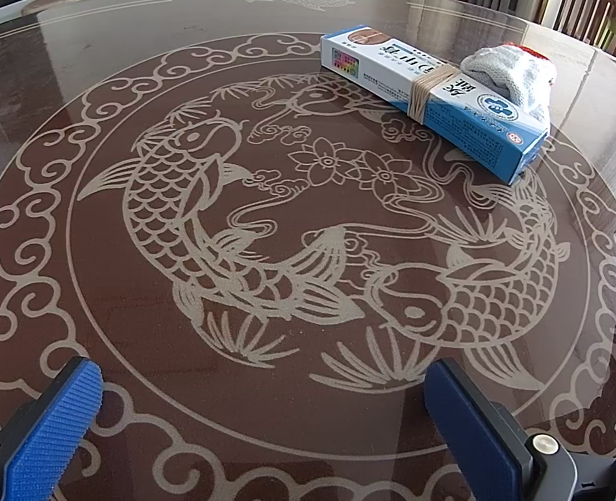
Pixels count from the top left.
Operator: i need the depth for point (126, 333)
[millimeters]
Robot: 117 millimeters
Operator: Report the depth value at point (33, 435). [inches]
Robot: 2.5 inches
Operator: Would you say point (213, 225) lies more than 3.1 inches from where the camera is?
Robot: yep
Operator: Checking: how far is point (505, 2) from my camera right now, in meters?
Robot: 1.872 meters
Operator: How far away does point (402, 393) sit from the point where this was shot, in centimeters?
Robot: 11.6 centimeters
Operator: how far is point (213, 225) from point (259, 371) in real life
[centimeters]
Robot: 6.2 centimeters
